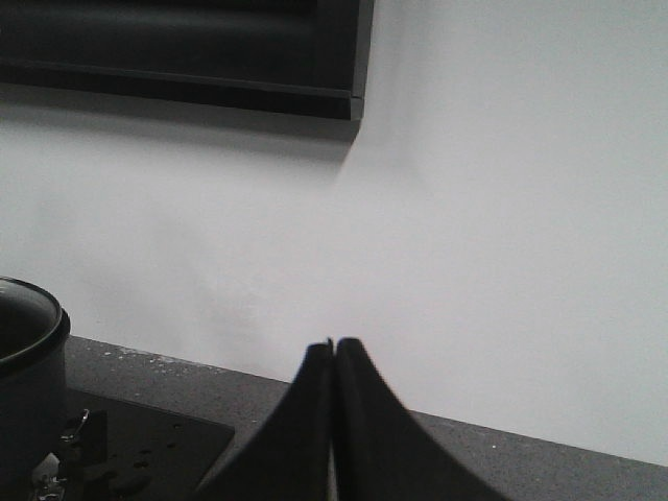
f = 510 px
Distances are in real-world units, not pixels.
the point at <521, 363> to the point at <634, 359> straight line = 0.107 m
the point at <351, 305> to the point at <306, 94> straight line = 0.230 m
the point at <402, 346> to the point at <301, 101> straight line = 0.278 m
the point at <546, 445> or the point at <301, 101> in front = the point at <301, 101>
